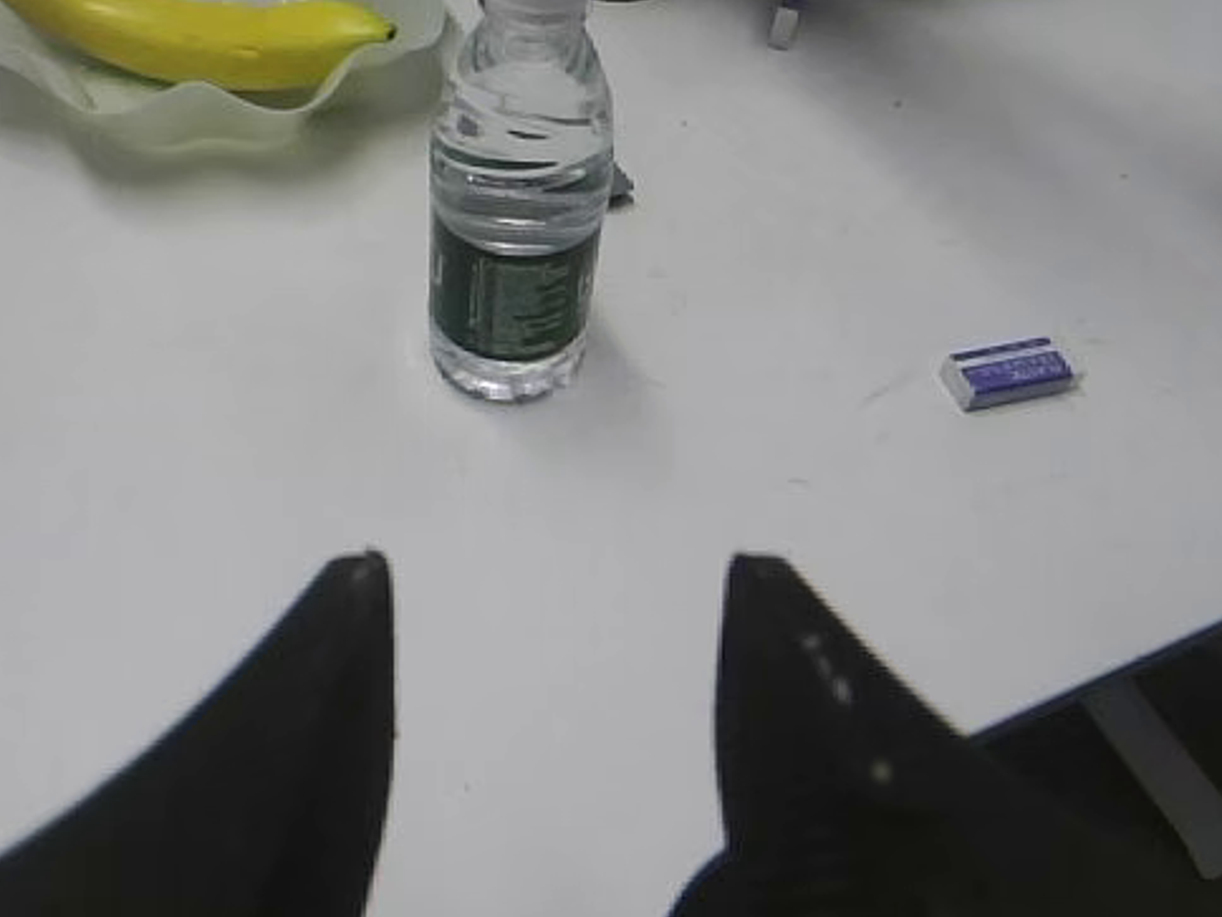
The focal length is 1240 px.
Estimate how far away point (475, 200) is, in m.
0.384
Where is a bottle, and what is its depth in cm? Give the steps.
Location: (521, 142)
Edges: (430, 160), (612, 160)
Span in pixels = 612 - 430 = 182 px
Real span ≈ 5.7 cm
Depth = focal length × real span / span in pixels = 1240 × 5.7 / 182 = 38.8 cm
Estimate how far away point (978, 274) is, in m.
0.515
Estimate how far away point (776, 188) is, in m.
0.544
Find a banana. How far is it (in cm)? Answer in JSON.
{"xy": [167, 39], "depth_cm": 53.3}
